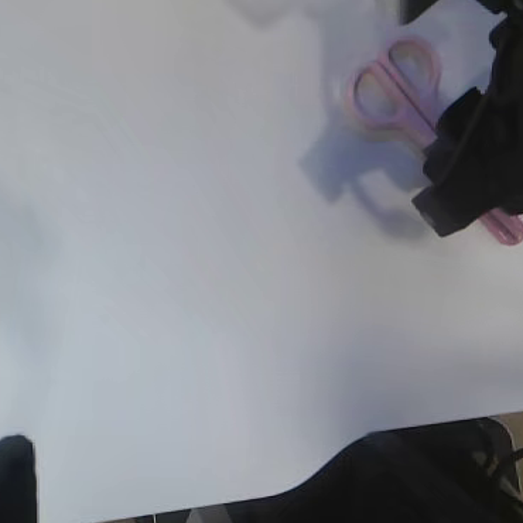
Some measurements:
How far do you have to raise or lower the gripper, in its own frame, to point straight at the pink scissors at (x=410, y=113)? up: 3.3 centimetres
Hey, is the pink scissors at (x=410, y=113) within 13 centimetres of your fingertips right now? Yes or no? no
